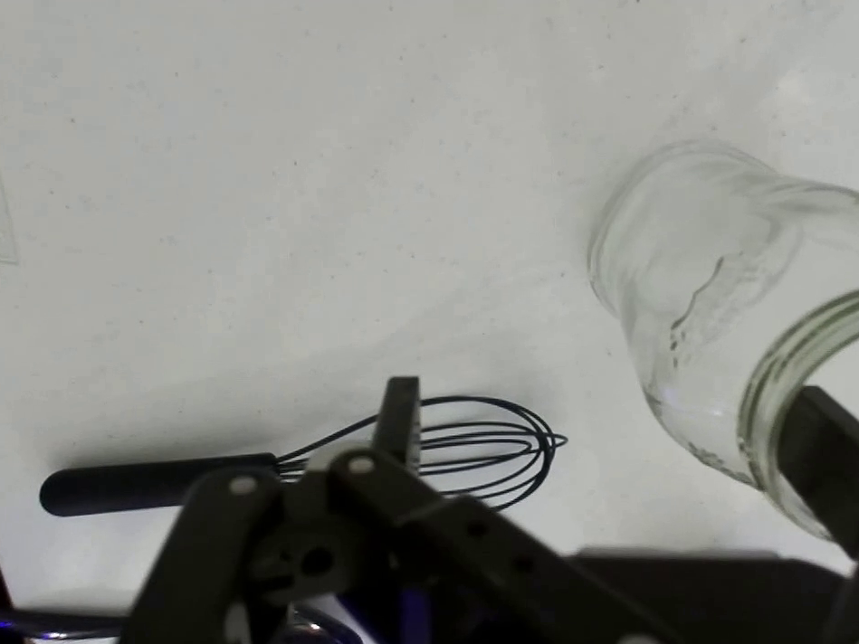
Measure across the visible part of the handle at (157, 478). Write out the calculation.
Actual size ≈ 2.2 cm
Edge pixels: (156, 462), (160, 506)
Apparent size = √((160 − 156)² + (506 − 462)²) = 44 px
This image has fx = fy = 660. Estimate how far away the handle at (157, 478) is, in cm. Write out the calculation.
Distance from the camera = focal length × actual size ÷ apparent size = 660 × 2.2 ÷ 44 = 33.0 cm
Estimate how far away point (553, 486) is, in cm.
34.6
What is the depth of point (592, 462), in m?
0.341
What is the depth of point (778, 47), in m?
0.269
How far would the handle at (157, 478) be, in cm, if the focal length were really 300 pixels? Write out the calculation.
Distance from the camera = focal length × actual size ÷ apparent size = 300 × 2.2 ÷ 44 = 15.0 cm
